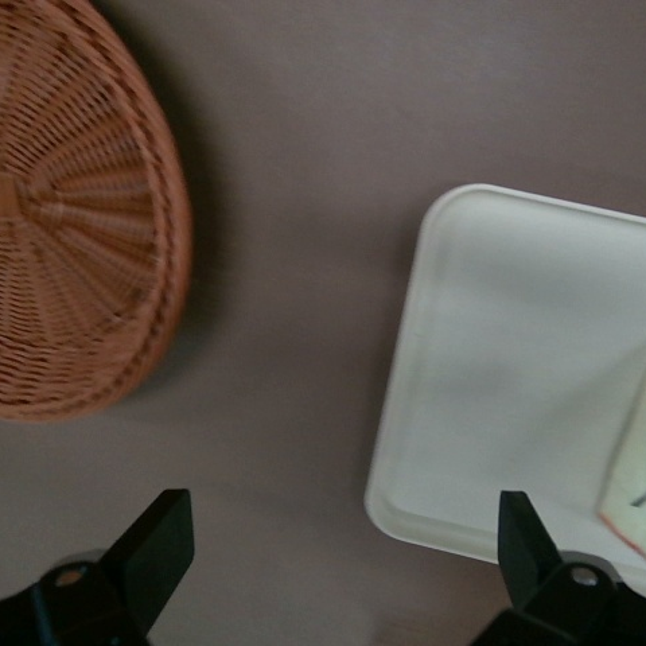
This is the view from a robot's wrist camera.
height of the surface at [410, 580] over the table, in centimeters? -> 0.0cm
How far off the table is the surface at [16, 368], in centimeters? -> 2.6cm
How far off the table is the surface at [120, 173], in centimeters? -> 1.6cm
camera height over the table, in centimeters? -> 32.5cm
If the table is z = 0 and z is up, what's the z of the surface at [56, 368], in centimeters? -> 2.6cm
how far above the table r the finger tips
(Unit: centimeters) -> 19.2cm
